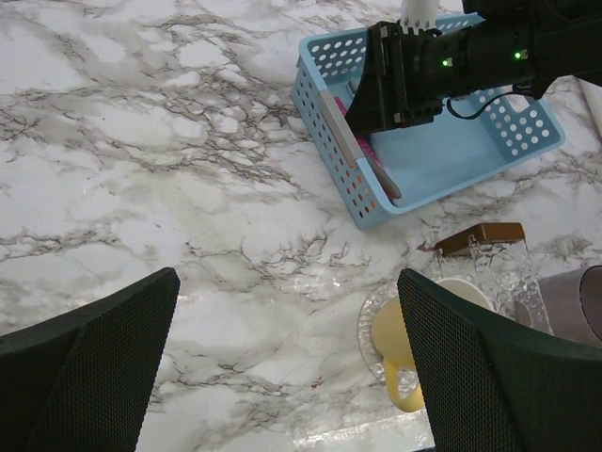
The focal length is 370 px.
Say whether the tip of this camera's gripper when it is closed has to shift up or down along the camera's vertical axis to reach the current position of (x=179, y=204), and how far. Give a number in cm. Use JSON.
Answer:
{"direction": "up", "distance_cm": 4.5}

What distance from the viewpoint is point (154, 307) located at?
0.422 feet

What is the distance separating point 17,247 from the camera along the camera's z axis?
0.32m

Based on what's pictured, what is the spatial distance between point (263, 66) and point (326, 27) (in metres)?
0.12

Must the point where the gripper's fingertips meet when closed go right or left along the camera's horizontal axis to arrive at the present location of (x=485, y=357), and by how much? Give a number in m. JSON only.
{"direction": "right", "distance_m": 0.046}

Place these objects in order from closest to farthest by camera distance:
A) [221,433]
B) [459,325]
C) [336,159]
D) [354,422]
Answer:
[459,325]
[221,433]
[354,422]
[336,159]

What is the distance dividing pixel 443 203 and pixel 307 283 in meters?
0.22

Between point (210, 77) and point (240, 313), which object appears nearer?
point (240, 313)

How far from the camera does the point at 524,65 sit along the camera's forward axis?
28.4 cm

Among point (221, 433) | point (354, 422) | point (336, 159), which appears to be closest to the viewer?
point (221, 433)

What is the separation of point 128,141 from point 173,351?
0.21 m

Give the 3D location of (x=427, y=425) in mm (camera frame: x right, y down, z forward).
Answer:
(127, 200, 375)

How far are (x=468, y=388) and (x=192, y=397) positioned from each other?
0.29m

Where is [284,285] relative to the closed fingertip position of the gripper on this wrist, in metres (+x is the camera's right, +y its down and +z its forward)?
(-0.013, 0.038, 0.228)

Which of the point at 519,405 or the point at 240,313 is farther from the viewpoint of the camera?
the point at 240,313

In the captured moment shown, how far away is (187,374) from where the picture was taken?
12.84 inches

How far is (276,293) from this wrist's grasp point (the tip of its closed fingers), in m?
0.23

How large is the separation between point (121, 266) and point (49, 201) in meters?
0.09

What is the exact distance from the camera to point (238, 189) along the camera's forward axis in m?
0.40

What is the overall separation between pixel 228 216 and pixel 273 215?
4.8 cm

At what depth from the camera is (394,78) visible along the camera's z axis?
0.36m

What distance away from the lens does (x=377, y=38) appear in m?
0.35

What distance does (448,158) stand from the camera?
49.6cm

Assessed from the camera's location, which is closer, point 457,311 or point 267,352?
point 457,311

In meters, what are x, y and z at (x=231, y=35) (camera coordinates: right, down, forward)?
(-0.090, -0.244, 0.457)

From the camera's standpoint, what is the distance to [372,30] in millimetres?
352

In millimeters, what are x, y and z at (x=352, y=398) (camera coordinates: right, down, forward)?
(47, 166, 362)
